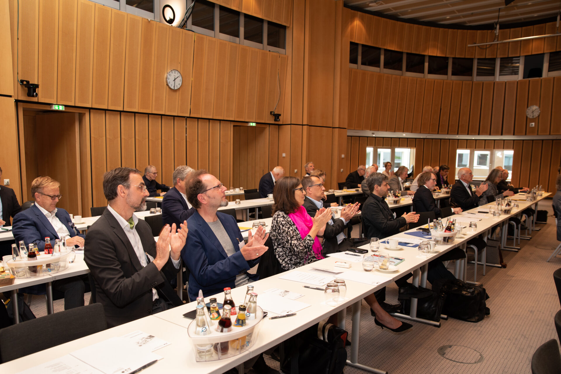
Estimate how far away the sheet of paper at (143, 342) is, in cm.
178.9
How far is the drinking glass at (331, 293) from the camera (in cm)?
233.8
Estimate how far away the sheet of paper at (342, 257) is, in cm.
342.4
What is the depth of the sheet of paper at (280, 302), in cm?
226.2
